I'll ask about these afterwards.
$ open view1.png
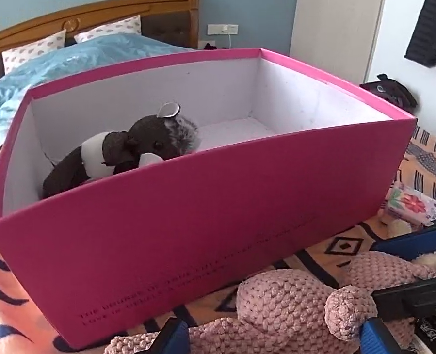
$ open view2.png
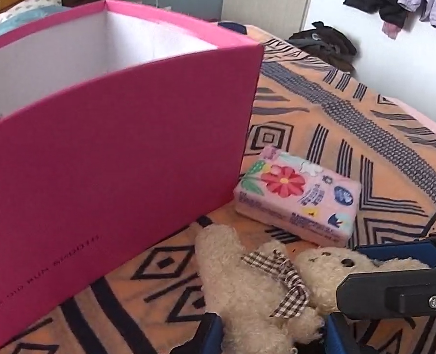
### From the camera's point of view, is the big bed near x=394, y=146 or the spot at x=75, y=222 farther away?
the big bed near x=394, y=146

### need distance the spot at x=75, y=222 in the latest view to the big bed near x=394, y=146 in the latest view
0.297 m

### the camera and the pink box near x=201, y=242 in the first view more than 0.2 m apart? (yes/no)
no

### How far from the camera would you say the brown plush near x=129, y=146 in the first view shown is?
0.256 m

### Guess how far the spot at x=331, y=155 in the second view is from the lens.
0.248 m

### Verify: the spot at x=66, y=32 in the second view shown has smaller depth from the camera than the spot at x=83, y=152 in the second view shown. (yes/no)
no

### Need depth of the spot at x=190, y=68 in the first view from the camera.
0.343 m

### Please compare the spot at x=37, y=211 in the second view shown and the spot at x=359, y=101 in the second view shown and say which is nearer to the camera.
the spot at x=37, y=211 in the second view shown

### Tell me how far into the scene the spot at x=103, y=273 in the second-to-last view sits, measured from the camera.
0.134 m

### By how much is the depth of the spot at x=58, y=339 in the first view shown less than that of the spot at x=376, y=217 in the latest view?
0.042 m

